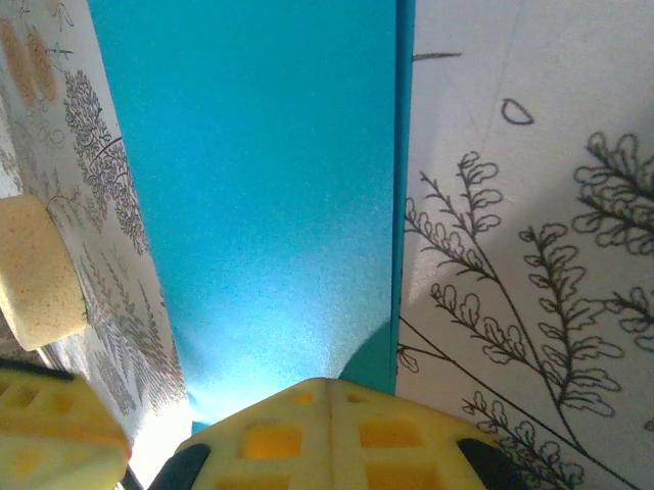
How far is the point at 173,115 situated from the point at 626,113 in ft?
0.28

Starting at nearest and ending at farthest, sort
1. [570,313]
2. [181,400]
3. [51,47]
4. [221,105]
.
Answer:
[570,313], [221,105], [51,47], [181,400]

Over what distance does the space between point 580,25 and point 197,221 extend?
0.09 m

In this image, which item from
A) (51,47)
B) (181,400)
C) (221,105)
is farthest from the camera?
(181,400)

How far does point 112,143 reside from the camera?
0.13 m

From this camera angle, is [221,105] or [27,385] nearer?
[221,105]

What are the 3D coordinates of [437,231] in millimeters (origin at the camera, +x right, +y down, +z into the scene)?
(15, -2, 56)

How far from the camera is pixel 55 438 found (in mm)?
136

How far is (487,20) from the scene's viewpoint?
1.69 inches

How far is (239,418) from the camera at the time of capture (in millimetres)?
71

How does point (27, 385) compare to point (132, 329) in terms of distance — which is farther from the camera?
point (132, 329)

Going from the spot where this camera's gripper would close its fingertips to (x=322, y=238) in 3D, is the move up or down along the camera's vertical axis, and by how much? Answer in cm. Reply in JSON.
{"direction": "up", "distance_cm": 3.7}

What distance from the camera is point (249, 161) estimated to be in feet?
0.26

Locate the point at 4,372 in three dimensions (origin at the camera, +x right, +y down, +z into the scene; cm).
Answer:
(-12.5, 4.9, 15.1)

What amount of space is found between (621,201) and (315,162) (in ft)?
0.14

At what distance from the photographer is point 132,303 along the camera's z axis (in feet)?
0.57

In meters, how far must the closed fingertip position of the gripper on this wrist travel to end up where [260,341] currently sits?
0.02

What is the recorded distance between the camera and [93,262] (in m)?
0.20

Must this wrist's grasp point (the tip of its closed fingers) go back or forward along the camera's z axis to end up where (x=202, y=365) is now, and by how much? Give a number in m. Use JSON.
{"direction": "forward", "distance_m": 0.046}

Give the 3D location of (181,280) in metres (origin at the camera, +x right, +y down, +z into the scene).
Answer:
(-0.047, 0.011, 0.126)

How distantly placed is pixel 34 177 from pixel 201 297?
173mm

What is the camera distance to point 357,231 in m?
0.07

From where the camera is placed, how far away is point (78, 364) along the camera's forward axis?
1.203 feet

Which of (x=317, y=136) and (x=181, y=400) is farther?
(x=181, y=400)

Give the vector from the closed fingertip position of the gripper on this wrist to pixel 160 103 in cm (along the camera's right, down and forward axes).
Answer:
(-4.1, -6.9, 0.1)

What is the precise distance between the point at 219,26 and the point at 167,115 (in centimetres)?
3.2
